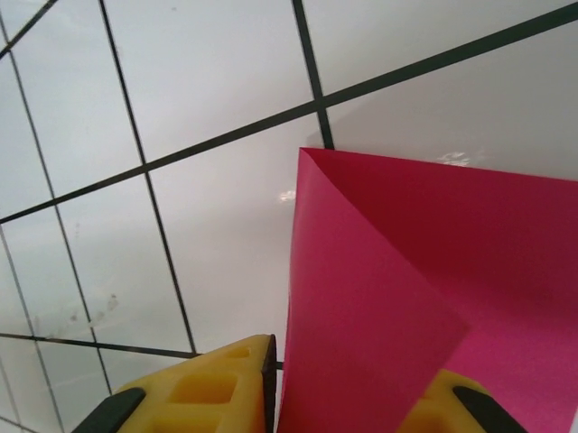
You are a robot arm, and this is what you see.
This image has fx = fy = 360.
claw tip to the paper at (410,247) distance: 5cm
